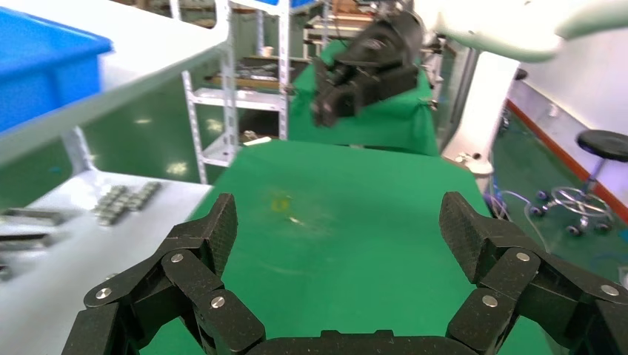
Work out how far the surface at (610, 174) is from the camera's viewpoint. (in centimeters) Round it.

225

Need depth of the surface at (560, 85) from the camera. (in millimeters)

2879

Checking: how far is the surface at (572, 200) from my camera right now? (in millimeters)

2201

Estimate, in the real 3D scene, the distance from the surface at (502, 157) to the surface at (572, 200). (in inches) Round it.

27

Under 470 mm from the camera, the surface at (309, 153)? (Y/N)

N

